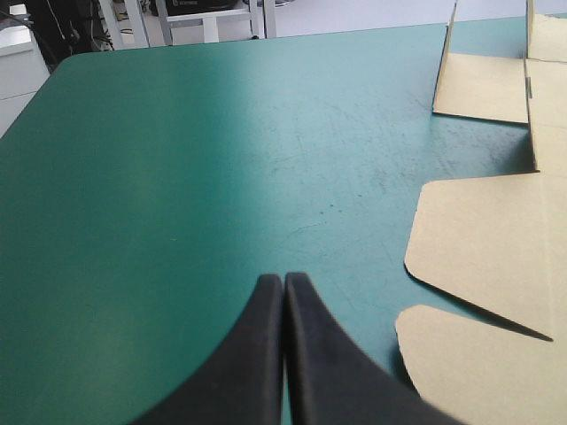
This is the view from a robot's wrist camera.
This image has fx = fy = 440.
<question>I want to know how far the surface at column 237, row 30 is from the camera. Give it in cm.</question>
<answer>About 249.4 cm</answer>
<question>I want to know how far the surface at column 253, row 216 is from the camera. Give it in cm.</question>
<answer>About 39.4 cm</answer>
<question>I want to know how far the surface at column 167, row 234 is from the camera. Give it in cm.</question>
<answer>About 38.4 cm</answer>
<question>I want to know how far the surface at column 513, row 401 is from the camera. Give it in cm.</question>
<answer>About 25.7 cm</answer>
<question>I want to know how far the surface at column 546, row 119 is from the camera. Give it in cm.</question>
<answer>About 48.6 cm</answer>
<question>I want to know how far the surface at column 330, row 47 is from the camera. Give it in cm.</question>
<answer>About 68.0 cm</answer>
